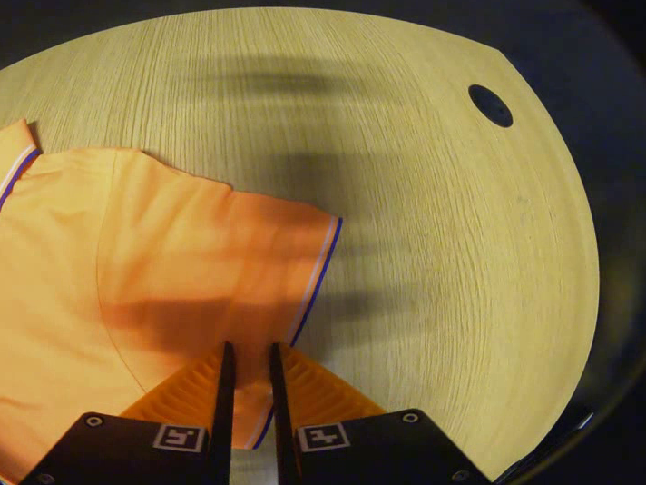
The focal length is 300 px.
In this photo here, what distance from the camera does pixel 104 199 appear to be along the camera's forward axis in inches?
4.89

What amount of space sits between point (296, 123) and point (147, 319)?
0.15m

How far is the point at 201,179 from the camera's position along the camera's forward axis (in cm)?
14.2

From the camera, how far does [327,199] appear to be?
0.16m

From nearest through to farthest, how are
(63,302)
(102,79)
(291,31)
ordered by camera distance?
(63,302) < (102,79) < (291,31)

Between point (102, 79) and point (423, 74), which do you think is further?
point (423, 74)

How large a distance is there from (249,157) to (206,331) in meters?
0.11

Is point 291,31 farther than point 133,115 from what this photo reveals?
Yes

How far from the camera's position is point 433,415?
0.15 m

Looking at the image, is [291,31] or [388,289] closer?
[388,289]

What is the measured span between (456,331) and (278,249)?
0.13 m

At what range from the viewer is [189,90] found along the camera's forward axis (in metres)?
0.15

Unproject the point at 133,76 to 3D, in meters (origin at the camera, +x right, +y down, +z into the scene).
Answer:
(-0.129, -0.140, 0.147)

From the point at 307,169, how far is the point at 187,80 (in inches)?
4.44

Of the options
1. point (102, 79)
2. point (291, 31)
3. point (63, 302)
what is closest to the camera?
point (63, 302)

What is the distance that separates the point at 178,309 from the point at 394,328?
117 millimetres

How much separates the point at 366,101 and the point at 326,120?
1.57 inches

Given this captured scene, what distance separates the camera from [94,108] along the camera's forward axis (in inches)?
5.35

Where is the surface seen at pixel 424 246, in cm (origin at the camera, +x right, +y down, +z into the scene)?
(6.2, 0.3, 17.1)

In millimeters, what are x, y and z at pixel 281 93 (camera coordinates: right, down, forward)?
(-22, -112, 170)

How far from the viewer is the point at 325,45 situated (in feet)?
0.63

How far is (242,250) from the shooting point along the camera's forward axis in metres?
0.14

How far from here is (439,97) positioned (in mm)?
205
